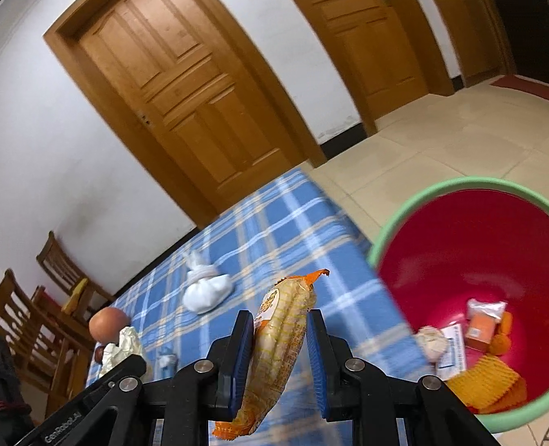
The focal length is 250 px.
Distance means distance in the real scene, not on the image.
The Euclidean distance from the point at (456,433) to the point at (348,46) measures 199 centimeters.
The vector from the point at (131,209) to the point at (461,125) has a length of 219 centimeters.
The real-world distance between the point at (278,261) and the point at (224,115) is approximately 156 centimeters.
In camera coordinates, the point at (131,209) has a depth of 153 centimeters.
